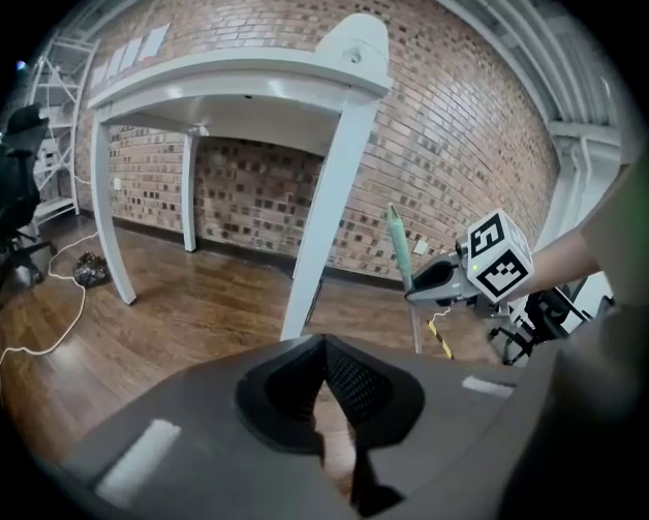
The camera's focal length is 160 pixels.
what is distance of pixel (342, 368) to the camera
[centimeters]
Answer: 8.4 cm
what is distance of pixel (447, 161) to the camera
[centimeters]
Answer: 72.5 cm
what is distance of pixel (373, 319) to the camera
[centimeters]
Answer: 81.4 cm
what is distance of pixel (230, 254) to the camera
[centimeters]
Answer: 91.1 cm
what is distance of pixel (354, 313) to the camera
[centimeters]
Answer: 82.0 cm
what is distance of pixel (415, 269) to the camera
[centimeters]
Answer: 109.0 cm
